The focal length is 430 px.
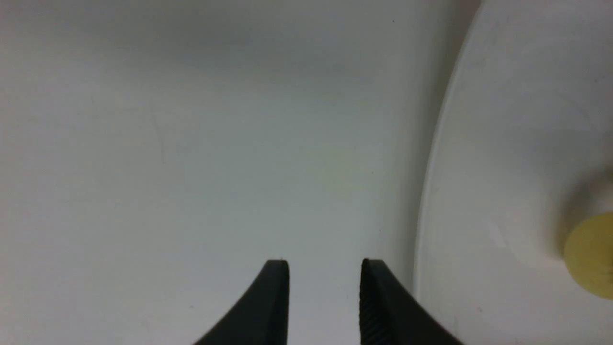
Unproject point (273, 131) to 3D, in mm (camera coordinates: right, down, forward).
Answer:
(-17, -23, 209)

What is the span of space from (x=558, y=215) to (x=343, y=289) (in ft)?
0.510

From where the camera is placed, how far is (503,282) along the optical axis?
27.5cm

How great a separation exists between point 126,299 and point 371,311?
14.0 centimetres

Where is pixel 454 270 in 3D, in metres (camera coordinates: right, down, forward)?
(0.087, 0.055, 0.259)

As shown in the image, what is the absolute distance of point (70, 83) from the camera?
177 mm

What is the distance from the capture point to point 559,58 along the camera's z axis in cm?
26.0

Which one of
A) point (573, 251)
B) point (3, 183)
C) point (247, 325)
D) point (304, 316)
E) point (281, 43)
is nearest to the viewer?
point (247, 325)

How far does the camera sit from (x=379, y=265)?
4.28 inches

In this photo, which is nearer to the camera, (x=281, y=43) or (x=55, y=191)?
(x=55, y=191)

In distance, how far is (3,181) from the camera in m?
0.173

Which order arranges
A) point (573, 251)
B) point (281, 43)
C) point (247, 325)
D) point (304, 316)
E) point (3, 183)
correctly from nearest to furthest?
point (247, 325) → point (3, 183) → point (281, 43) → point (304, 316) → point (573, 251)

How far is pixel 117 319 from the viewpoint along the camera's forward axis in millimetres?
196

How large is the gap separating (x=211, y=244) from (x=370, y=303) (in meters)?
0.123

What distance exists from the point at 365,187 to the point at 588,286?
6.65 inches

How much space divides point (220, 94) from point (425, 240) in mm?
140

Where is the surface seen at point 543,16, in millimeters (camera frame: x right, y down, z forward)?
(135, -93, 249)

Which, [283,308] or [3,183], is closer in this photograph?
[283,308]

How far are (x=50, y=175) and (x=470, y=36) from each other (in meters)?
0.215

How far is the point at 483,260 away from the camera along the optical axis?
266 millimetres

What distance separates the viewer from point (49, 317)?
18.6 cm

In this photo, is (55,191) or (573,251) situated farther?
(573,251)

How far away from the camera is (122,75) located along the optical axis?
0.183 meters
